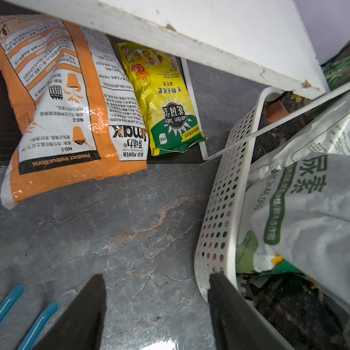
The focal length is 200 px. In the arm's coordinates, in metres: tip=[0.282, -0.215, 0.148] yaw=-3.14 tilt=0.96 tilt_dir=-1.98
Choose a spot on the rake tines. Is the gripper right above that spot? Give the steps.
Rake tines: pixel (1, 312)
Where the gripper would land: (92, 269)
Error right in the image ≈ -0.070 m
Error up in the image ≈ -0.028 m
Image right, in the arm's axes = (cos(yaw), sin(yaw)) = (cos(-3.14), sin(-3.14)) = (-1.000, -0.002)
Image up, in the arm's axes = (-sin(yaw), cos(yaw)) = (0.002, -1.000)
Move = error right * image right + error up * image up = -0.070 * (-1.000, -0.002) + (-0.028) * (0.002, -1.000) = (0.070, 0.028) m
New position = tip + move = (0.282, -0.215) + (0.070, 0.028) = (0.352, -0.187) m
Distance to move = sqrt(0.070^2 + 0.028^2) = 0.075 m
Lined up (within 0.02 m)? 0.075 >= 0.02, so no
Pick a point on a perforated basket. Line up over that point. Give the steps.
Perforated basket: pixel (222, 212)
Where the gripper would land: (92, 269)
Error right in the image ≈ 0.134 m
Error up in the image ≈ 0.058 m
Image right, in the arm's axes = (cos(yaw), sin(yaw)) = (cos(-3.14), sin(-3.14)) = (-1.000, -0.002)
Image up, in the arm's axes = (-sin(yaw), cos(yaw)) = (0.002, -1.000)
Move = error right * image right + error up * image up = 0.134 * (-1.000, -0.002) + 0.058 * (0.002, -1.000) = (-0.134, -0.058) m
New position = tip + move = (0.282, -0.215) + (-0.134, -0.058) = (0.148, -0.273) m
Distance to move = sqrt((-0.134)^2 + (-0.058)^2) = 0.146 m
Lined up before moving (within 0.02 m)? 0.146 >= 0.02, so no
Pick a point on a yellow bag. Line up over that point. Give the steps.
Yellow bag: pixel (164, 100)
Where the gripper would land: (92, 269)
Error right in the image ≈ 0.061 m
Error up in the image ≈ 0.194 m
Image right, in the arm's axes = (cos(yaw), sin(yaw)) = (cos(-3.14), sin(-3.14)) = (-1.000, -0.002)
Image up, in the arm's axes = (-sin(yaw), cos(yaw)) = (0.002, -1.000)
Move = error right * image right + error up * image up = 0.061 * (-1.000, -0.002) + 0.194 * (0.002, -1.000) = (-0.061, -0.194) m
New position = tip + move = (0.282, -0.215) + (-0.061, -0.194) = (0.221, -0.409) m
Distance to move = sqrt((-0.061)^2 + (-0.194)^2) = 0.203 m
Lined up before moving (within 0.02 m)? 0.203 >= 0.02, so no
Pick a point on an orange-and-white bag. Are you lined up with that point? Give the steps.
Orange-and-white bag: pixel (67, 115)
Where the gripper would land: (92, 269)
Error right in the image ≈ -0.050 m
Error up in the image ≈ 0.111 m
Image right, in the arm's axes = (cos(yaw), sin(yaw)) = (cos(-3.14), sin(-3.14)) = (-1.000, -0.002)
Image up, in the arm's axes = (-sin(yaw), cos(yaw)) = (0.002, -1.000)
Move = error right * image right + error up * image up = -0.050 * (-1.000, -0.002) + 0.111 * (0.002, -1.000) = (0.050, -0.111) m
New position = tip + move = (0.282, -0.215) + (0.050, -0.111) = (0.332, -0.326) m
Distance to move = sqrt(0.050^2 + (-0.111)^2) = 0.122 m
Lined up (within 0.02 m)? 0.122 >= 0.02, so no
